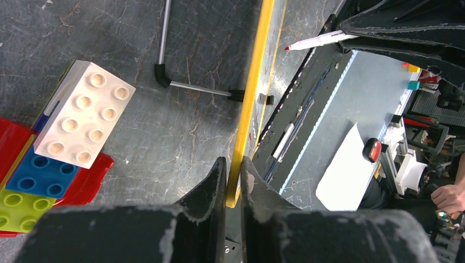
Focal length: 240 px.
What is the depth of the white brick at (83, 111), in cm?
14.8
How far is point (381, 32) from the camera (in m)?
0.192
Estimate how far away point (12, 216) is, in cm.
15.9
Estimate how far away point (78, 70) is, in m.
0.159
